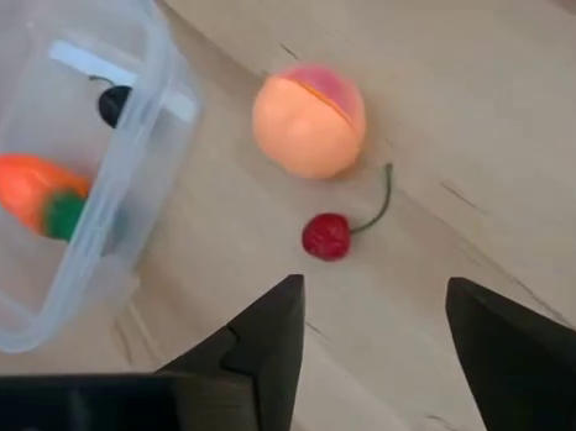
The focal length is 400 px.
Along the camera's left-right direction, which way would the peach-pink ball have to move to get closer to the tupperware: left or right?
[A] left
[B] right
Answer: A
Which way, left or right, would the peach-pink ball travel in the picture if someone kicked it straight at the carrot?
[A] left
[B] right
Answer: A
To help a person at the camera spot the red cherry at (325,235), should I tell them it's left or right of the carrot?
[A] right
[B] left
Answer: A
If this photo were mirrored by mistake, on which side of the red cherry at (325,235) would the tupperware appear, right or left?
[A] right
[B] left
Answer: A
